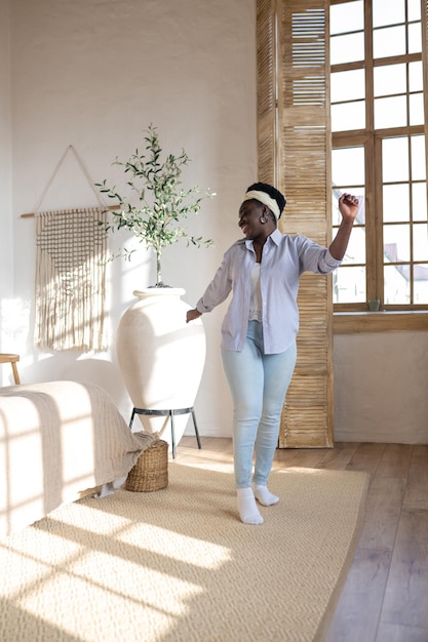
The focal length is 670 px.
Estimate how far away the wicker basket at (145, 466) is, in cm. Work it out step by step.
Opposite edges: (156, 440), (156, 492)
Physical size ~ 24.5 cm
Size in pixels = 492 - 440 = 52 px
Depth = focal length * physical size / size in pixels = 670 * 24.5 / 52 = 315.7 cm
